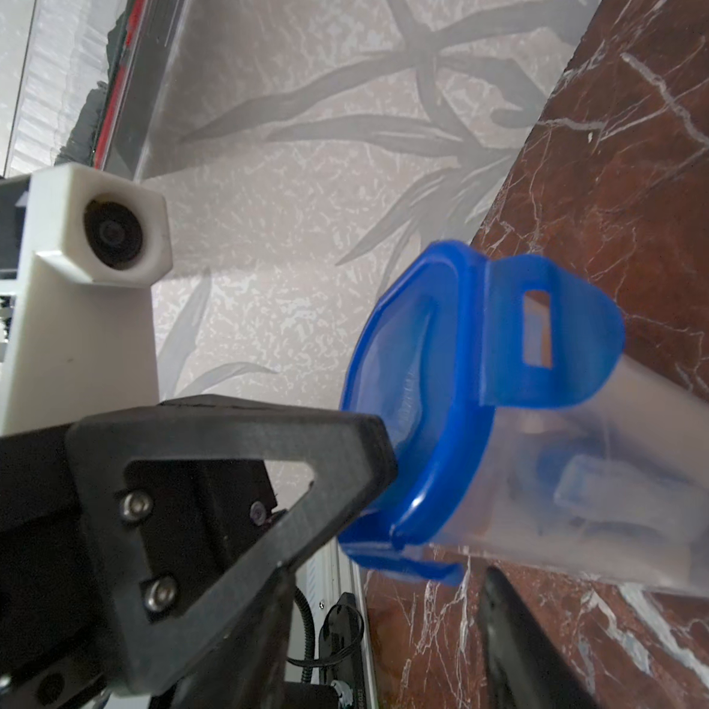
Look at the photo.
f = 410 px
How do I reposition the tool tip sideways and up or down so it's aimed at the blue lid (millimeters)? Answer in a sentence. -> Aiming the tool tip at the blue lid without moving forward requires 12 mm to the right and 43 mm up.
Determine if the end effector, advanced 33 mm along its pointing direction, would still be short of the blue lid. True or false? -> false
